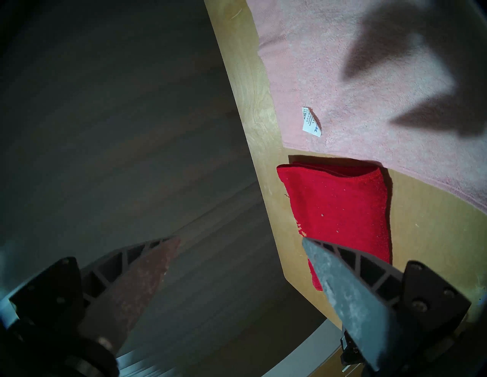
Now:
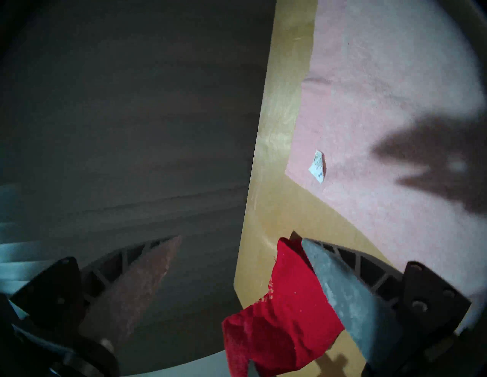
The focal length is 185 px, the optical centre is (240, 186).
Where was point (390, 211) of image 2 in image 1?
[400, 131]
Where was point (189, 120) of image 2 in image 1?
[178, 143]
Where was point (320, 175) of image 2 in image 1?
[316, 129]
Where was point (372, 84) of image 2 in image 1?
[321, 18]
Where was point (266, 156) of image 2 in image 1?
[258, 139]
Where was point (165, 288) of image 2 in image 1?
[224, 306]
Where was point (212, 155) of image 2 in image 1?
[213, 165]
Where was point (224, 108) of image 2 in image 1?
[205, 117]
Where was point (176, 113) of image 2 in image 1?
[163, 141]
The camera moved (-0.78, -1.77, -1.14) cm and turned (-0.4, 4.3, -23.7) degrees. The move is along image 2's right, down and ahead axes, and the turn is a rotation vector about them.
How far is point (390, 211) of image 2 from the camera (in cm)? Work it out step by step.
Same point in image 1: (400, 131)
Lens distortion: too large to triangulate
Depth by eye ≈ 17.8 cm
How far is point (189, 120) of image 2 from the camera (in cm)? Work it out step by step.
Same point in image 1: (178, 143)
Lens distortion: small
Corrected for the turn = (178, 143) rotated by (0.4, -4.3, 23.7) degrees = (186, 116)
Parallax in y = 116 - 120 = -4 px, too small to triangulate
Depth by eye ≈ 86.1 cm
